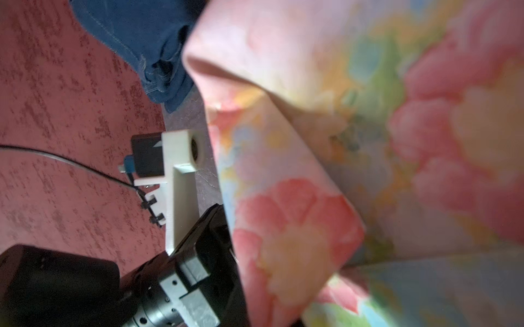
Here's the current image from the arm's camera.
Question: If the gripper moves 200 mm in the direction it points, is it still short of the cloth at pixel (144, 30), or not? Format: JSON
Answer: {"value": false}

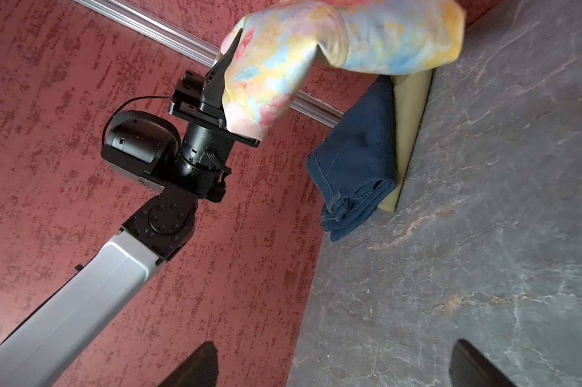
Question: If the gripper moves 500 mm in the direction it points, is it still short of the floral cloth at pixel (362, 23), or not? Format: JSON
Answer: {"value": false}

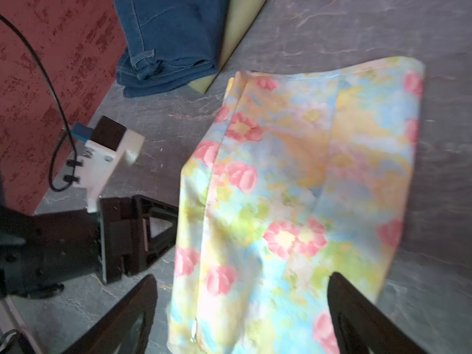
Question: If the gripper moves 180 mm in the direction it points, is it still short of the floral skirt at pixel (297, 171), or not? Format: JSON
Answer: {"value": false}

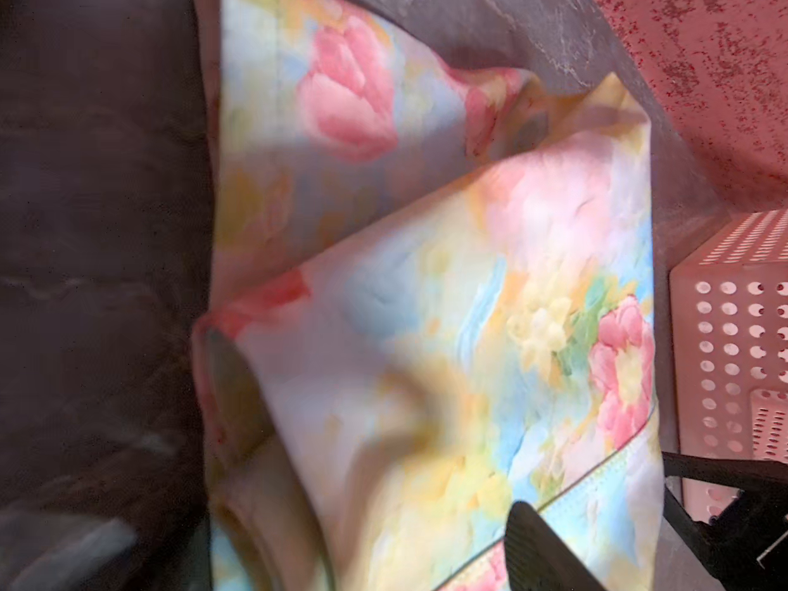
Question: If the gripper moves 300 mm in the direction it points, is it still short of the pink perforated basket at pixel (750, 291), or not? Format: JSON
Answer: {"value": false}

